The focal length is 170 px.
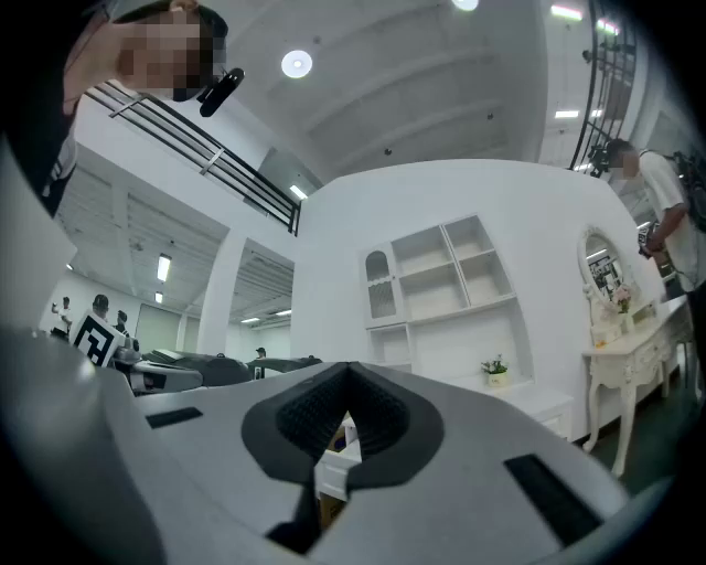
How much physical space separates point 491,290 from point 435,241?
1.956 ft

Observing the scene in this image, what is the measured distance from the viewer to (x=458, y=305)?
112.1 centimetres

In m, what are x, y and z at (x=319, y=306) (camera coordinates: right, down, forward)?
(-0.363, 0.299, 1.822)

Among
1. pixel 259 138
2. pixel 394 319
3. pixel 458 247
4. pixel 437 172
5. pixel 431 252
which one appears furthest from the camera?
pixel 259 138

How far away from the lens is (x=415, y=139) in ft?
11.478

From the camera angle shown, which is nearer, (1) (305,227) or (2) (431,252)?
(2) (431,252)

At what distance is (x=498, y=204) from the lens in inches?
45.52

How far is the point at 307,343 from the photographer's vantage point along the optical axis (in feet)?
5.665

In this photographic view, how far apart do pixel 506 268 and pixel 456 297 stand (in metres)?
0.421

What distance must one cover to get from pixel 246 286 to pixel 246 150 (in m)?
2.871

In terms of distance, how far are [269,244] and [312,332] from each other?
129.1 centimetres

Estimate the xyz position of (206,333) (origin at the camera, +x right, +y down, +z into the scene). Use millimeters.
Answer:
(-1244, 466, 1124)

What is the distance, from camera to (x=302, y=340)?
1.779 metres

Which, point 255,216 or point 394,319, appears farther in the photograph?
point 255,216

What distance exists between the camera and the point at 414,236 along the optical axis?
1.271m

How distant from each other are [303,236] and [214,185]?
1412mm

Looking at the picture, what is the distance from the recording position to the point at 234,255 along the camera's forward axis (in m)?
1.575

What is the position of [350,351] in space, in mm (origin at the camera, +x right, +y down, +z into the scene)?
(-15, 654, 1439)

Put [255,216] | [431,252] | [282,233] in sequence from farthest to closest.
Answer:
[282,233] > [255,216] > [431,252]

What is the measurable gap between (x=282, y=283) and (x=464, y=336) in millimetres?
3295

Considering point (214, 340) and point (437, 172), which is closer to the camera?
point (214, 340)

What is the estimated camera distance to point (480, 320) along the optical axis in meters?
0.998

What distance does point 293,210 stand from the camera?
2.912 meters
